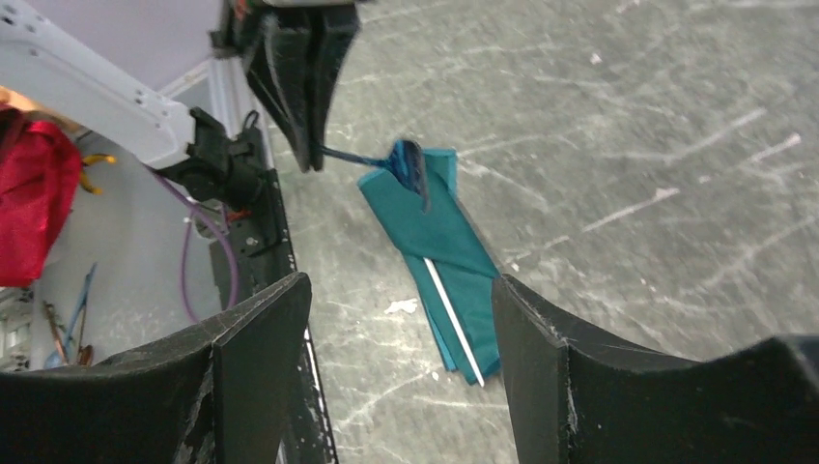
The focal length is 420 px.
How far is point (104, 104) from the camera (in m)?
0.373
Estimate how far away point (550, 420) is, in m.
0.086
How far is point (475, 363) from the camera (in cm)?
40.1
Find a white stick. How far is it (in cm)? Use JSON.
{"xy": [428, 261], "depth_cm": 45.2}
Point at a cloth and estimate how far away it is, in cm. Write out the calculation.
Location: (41, 159)
Opposite edges: (41, 121), (41, 274)
Apparent span = 274 − 121 = 153 px
Real span ≈ 22.9 cm
Depth = focal length × real span / apparent span = 420 × 22.9 / 153 = 62.9 cm
